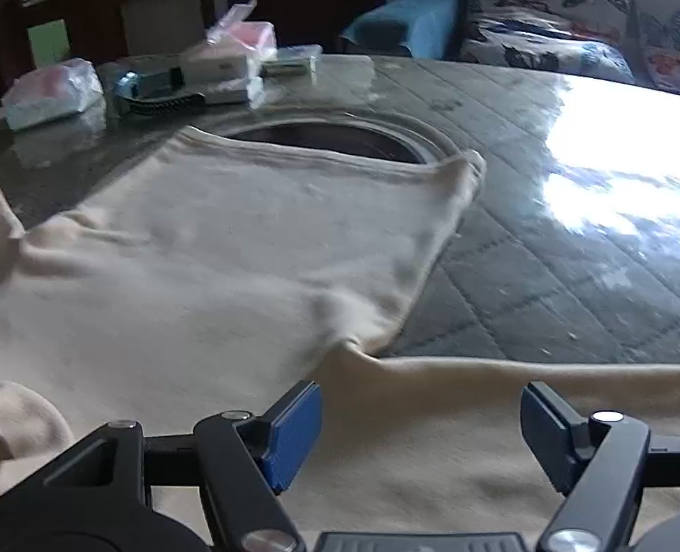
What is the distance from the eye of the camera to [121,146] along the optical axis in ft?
1.602

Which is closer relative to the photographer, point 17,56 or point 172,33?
point 172,33

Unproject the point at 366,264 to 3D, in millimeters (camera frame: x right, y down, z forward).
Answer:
(15, -6, 292)

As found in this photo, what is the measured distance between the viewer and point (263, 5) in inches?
98.33

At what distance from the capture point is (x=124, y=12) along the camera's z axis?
7.768 feet

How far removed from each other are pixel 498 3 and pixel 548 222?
1.749 m

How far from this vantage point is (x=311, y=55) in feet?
1.993

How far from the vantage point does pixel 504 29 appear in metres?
1.611

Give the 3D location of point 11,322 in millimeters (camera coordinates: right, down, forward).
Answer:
(-207, 29, 276)

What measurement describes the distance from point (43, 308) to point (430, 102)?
0.395m

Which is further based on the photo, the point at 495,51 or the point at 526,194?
the point at 495,51

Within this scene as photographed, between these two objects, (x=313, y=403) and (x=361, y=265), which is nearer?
(x=313, y=403)

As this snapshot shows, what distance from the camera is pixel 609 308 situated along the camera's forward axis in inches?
9.68

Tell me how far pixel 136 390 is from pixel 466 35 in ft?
5.944

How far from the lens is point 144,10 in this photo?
239.9 cm

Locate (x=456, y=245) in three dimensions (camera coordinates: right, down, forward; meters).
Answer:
(0.069, -0.018, 0.303)

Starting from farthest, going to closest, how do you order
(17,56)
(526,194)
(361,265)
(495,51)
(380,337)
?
(17,56), (495,51), (526,194), (361,265), (380,337)

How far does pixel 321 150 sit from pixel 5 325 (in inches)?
10.86

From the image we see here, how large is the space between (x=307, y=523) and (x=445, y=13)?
1835mm

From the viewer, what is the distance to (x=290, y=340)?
24.8 cm

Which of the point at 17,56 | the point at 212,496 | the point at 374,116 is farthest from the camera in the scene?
the point at 17,56

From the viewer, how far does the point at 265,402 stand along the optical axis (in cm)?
21.8

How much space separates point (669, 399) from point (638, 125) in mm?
346
